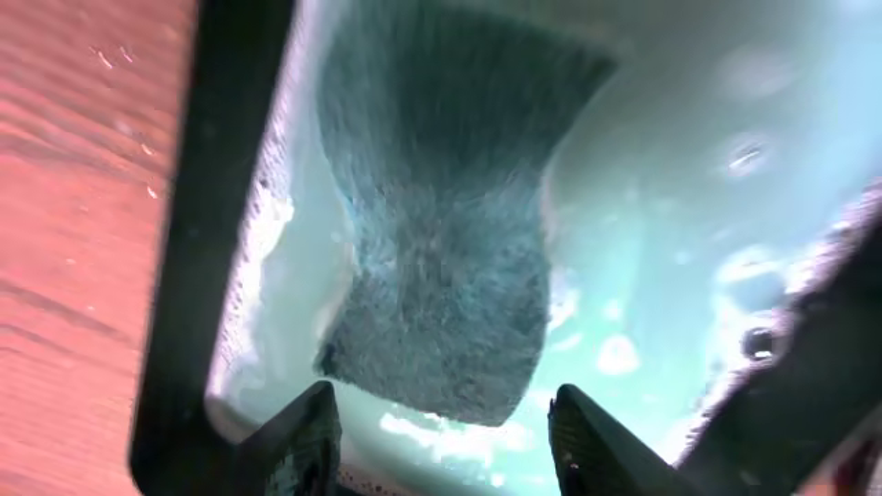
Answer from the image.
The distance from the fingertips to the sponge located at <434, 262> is 4 centimetres.
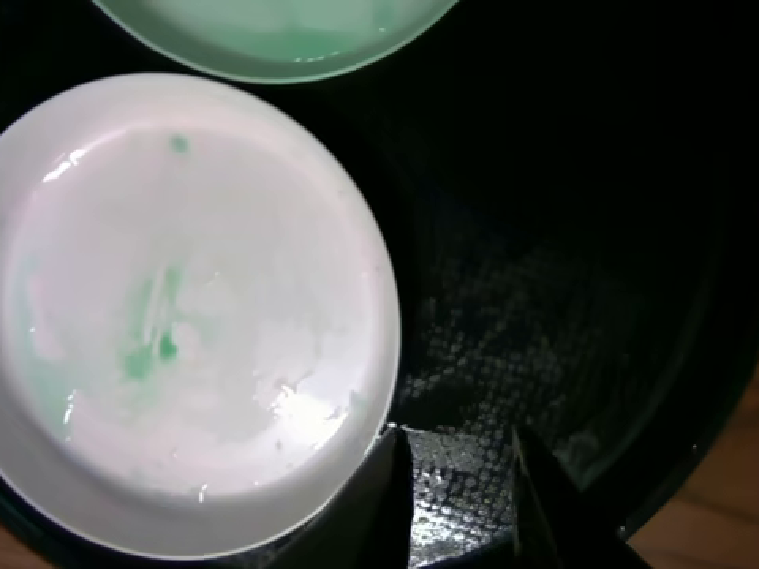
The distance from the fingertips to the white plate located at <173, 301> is 16 centimetres.
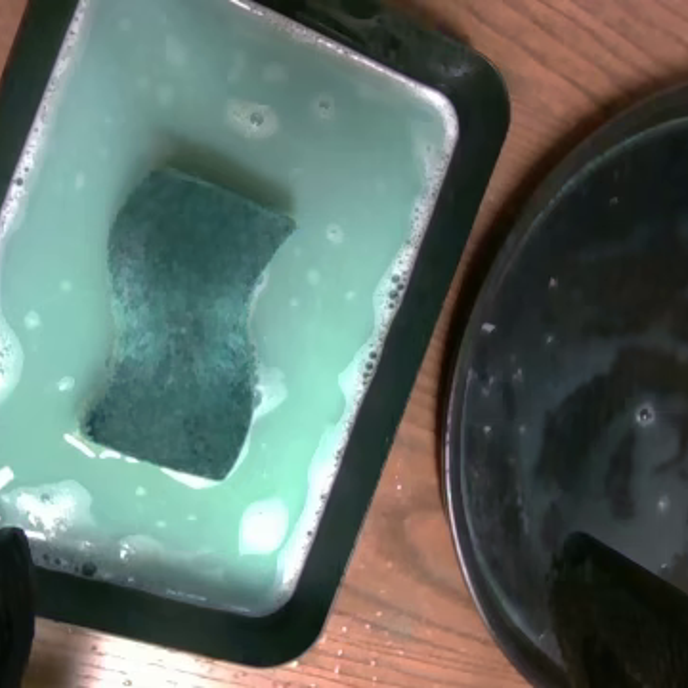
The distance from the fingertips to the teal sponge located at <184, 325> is 17 centimetres.
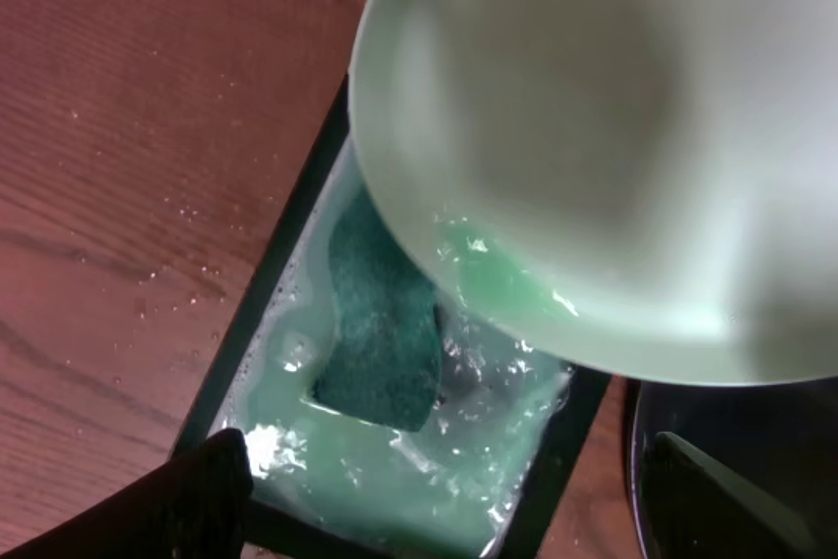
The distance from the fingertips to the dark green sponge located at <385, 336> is 19 centimetres.
